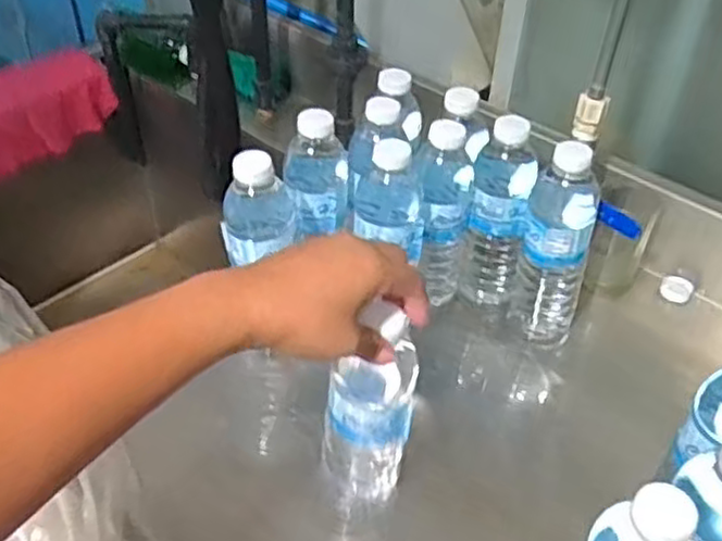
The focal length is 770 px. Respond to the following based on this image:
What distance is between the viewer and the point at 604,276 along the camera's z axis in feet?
2.65

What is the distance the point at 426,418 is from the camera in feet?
2.18

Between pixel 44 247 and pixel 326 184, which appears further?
pixel 44 247

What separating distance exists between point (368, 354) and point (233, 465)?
201 mm

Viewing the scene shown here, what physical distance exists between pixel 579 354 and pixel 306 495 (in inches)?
15.47

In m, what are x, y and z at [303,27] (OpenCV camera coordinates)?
(-0.079, -0.336, 1.061)

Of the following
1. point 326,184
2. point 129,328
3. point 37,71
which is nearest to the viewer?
point 129,328

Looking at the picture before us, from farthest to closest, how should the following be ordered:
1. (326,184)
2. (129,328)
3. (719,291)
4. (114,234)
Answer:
(114,234) → (719,291) → (326,184) → (129,328)

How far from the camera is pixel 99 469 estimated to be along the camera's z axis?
608 mm

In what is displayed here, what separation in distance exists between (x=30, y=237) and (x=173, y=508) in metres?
0.65

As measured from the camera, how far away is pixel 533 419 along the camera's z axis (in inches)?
33.86

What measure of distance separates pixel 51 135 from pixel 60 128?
1.6 cm

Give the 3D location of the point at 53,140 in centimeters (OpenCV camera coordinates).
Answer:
(-46.1, -19.5, 115.2)

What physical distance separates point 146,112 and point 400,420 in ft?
2.97

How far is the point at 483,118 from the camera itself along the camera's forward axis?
73.3cm

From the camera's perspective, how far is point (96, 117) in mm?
1166

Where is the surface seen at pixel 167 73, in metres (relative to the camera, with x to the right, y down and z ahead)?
(-0.311, -0.318, 1.236)

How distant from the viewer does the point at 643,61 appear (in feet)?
2.83

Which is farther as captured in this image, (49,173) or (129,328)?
(49,173)

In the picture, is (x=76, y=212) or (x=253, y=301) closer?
(x=253, y=301)

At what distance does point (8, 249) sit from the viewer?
1073 mm

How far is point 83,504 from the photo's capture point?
0.57 meters

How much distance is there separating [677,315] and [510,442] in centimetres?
22.9
